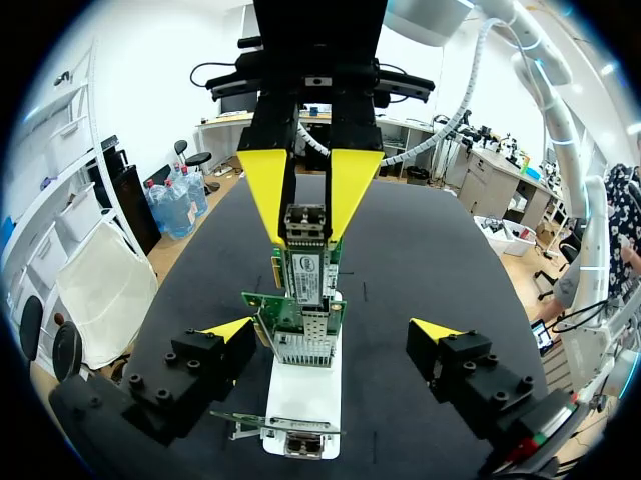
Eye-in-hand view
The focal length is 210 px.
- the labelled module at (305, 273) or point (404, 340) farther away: Point (404, 340)
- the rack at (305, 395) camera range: 18.6 cm
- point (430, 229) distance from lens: 44.4 cm
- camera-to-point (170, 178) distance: 138.4 cm
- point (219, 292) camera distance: 28.7 cm
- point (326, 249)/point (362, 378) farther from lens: Point (362, 378)
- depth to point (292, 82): 10.3 cm
